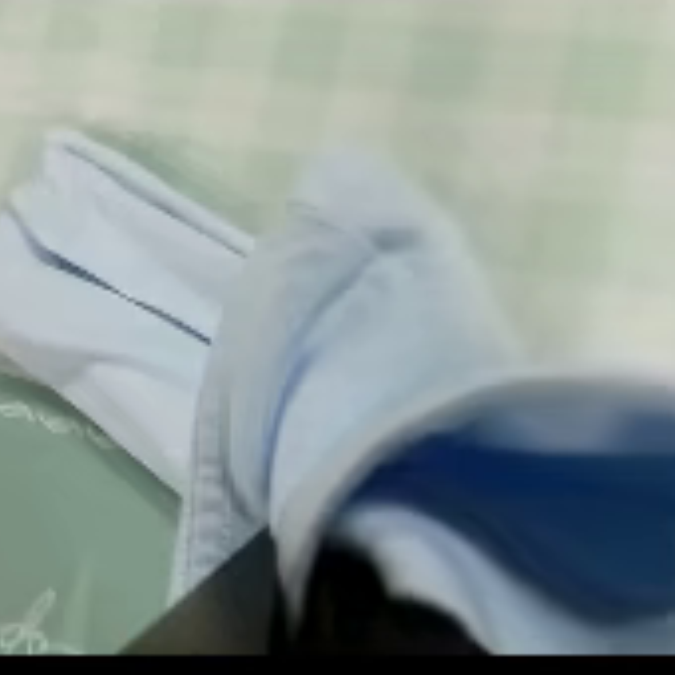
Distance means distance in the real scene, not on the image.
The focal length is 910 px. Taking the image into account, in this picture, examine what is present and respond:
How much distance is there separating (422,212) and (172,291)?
0.459 ft

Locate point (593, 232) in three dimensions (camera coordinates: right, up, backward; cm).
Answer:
(12.1, 5.0, -44.0)

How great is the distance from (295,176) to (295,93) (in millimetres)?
49

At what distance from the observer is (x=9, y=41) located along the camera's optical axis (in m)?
0.578

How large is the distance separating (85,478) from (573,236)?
0.285 meters

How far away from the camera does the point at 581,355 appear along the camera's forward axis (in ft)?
1.408

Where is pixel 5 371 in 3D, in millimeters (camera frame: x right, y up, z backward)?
(-195, -20, -528)

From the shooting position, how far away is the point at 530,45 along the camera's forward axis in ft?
1.548

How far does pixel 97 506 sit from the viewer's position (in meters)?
0.488

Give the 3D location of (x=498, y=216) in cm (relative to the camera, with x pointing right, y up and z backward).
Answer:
(7.9, 5.9, -45.6)

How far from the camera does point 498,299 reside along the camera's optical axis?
1.465 ft

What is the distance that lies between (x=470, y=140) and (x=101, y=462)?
0.260 m

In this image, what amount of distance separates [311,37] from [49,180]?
0.571ft

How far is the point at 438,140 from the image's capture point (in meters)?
0.475

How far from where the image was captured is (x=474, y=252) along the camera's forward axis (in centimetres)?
45.5

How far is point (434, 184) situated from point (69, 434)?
0.241 meters

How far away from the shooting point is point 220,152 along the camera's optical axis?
513 mm

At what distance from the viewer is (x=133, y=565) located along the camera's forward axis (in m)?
0.476
